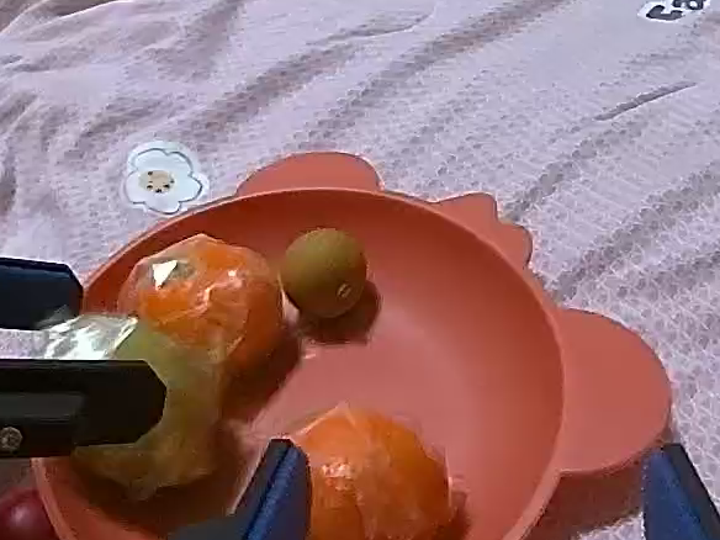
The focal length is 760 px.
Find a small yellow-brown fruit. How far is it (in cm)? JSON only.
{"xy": [322, 270], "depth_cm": 20.5}
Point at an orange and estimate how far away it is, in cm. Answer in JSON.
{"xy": [384, 498], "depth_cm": 14.3}
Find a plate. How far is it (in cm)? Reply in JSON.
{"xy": [520, 387], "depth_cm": 17.7}
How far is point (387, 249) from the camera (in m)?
0.218
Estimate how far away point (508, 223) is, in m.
0.213
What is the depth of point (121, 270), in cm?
21.9
